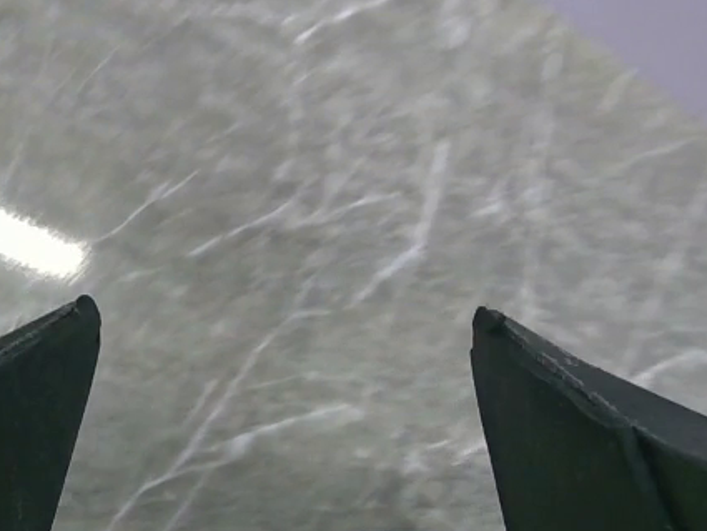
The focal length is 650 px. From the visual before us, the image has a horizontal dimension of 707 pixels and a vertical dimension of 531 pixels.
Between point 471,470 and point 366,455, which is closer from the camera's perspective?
point 366,455

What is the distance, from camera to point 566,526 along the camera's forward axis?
9.7 centimetres

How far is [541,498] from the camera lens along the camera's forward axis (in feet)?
0.35

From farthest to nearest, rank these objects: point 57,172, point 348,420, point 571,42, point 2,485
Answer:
1. point 571,42
2. point 348,420
3. point 57,172
4. point 2,485

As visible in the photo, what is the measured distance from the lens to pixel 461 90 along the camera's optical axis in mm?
541

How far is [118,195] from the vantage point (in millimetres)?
409

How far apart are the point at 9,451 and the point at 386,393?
15.69 inches

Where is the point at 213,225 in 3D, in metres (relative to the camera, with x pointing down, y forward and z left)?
(-0.027, 0.437, 0.095)

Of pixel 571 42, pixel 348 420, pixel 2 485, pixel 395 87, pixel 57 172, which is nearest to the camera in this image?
pixel 2 485

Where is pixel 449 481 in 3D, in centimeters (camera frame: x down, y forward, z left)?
(16.5, 50.8, -7.3)

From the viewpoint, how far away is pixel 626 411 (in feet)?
0.29

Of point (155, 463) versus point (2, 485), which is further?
point (155, 463)

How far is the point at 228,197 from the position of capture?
443 millimetres

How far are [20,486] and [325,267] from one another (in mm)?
368

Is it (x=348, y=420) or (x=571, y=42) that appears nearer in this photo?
(x=348, y=420)

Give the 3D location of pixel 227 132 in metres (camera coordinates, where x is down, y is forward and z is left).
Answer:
(-0.093, 0.446, 0.088)

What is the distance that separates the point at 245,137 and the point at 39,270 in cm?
16.3

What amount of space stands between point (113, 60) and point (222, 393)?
231mm

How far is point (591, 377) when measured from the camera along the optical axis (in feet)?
0.34

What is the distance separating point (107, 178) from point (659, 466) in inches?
15.47

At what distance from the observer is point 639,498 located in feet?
0.25

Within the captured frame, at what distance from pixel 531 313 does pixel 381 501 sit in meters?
0.20

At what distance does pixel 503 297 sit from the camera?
54.5 centimetres
